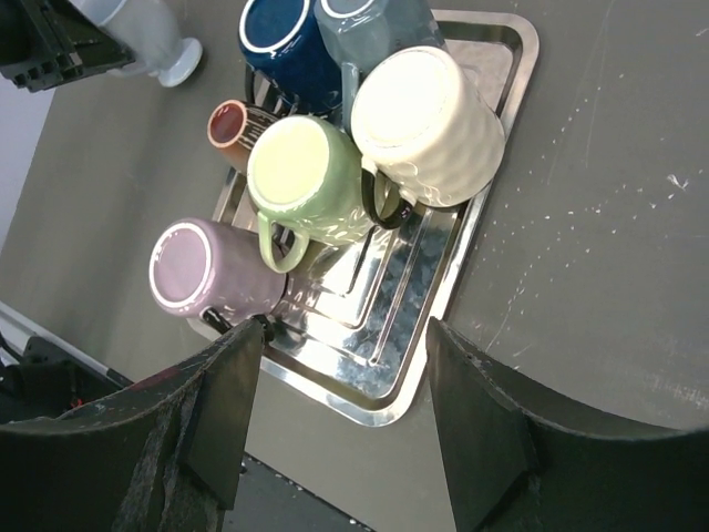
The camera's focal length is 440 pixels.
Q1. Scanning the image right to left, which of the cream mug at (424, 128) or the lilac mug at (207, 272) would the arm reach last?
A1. the lilac mug

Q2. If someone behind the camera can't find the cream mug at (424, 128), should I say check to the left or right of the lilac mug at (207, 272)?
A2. right

